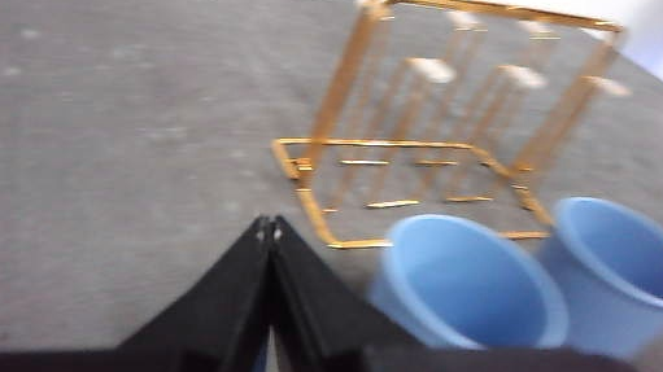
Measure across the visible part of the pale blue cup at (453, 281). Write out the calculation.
Real span ≈ 8.9 cm
Endpoints: (374, 281), (552, 281)
Span in the image = 552 − 374 = 178 px
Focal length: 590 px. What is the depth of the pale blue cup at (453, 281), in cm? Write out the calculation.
Distance = focal length × real span ÷ span in the image = 590 × 8.9 ÷ 178 = 29.5 cm
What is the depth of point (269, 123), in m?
0.54
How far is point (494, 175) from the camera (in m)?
0.57
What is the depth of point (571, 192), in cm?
58.7
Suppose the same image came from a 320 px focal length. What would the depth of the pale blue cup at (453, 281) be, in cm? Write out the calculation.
Distance = focal length × real span ÷ span in the image = 320 × 8.9 ÷ 178 = 16.0 cm
